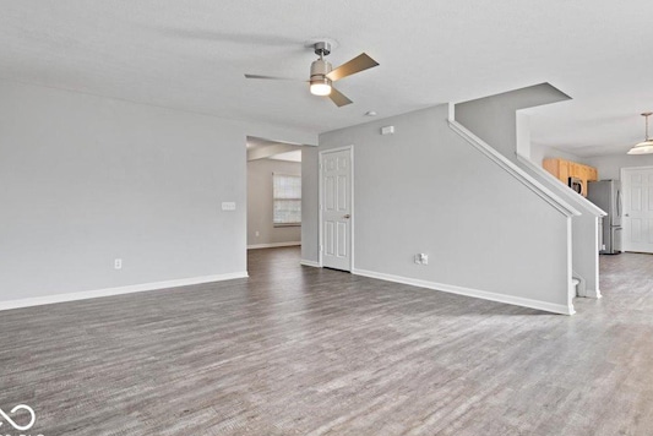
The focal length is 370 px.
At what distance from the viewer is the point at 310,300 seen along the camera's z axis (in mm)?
4574

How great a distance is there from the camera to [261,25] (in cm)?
278

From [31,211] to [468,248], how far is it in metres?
5.24

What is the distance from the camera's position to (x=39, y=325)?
146 inches

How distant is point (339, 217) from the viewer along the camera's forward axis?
656 centimetres

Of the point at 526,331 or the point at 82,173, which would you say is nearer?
the point at 526,331

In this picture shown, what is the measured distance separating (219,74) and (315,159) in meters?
3.37

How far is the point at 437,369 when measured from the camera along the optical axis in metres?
2.65

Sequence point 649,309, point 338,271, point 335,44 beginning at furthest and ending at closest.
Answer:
point 338,271 > point 649,309 > point 335,44

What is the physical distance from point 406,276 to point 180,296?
10.2 feet

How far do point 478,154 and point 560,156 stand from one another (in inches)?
209

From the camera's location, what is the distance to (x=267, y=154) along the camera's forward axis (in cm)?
884

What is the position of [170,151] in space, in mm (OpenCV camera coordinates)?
(-2201, -958, 5314)

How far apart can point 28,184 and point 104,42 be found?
2217 millimetres

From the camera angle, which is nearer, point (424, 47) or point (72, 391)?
point (72, 391)

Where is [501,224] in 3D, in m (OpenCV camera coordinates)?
(2.14, 0.08, 4.43)

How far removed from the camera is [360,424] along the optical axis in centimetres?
202

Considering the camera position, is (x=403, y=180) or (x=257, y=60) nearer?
(x=257, y=60)

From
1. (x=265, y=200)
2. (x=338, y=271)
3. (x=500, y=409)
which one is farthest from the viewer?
(x=265, y=200)

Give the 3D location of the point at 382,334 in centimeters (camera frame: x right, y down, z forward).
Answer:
(51, 104, 335)

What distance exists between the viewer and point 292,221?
11016 millimetres

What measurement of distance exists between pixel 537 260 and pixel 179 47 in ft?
14.0

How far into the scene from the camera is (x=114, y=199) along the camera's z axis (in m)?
4.88
